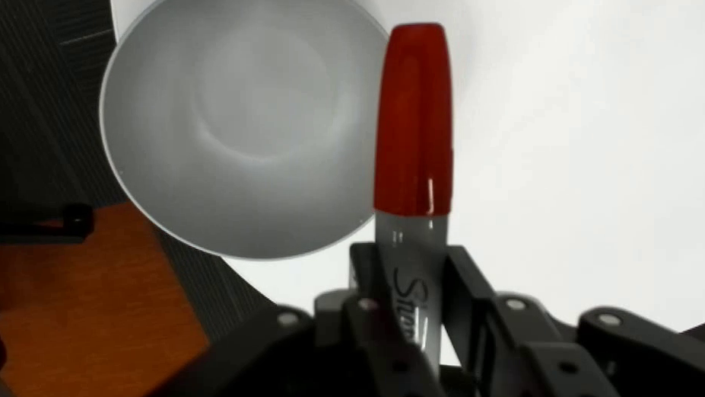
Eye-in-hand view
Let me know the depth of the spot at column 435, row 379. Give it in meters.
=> about 0.095 m
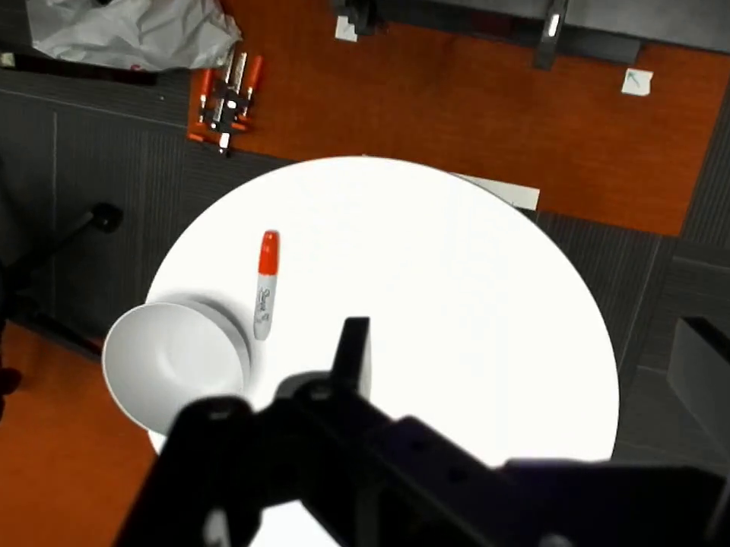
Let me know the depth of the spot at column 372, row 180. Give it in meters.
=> about 0.627 m
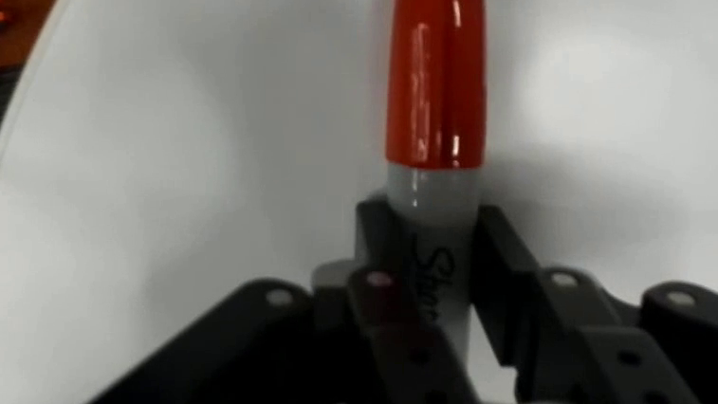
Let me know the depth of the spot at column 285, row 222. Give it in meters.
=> about 0.175 m
